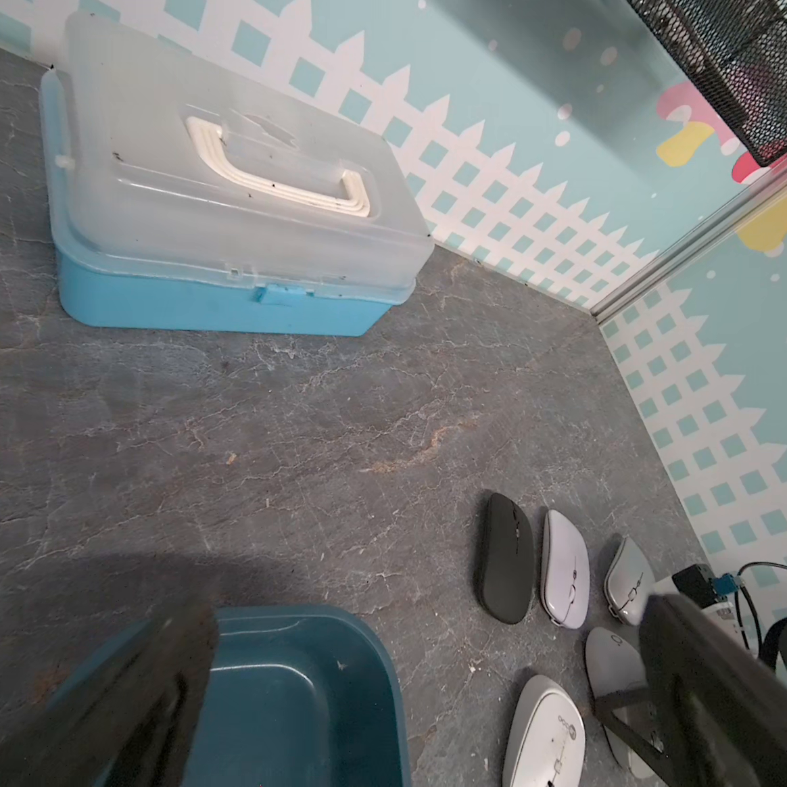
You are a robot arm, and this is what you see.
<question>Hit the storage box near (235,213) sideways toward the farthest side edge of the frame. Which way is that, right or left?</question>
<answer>Right</answer>
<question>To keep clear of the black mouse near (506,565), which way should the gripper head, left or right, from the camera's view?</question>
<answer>Left</answer>
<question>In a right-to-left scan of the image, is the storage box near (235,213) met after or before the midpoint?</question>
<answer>After</answer>
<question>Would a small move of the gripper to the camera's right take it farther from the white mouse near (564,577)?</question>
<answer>No</answer>
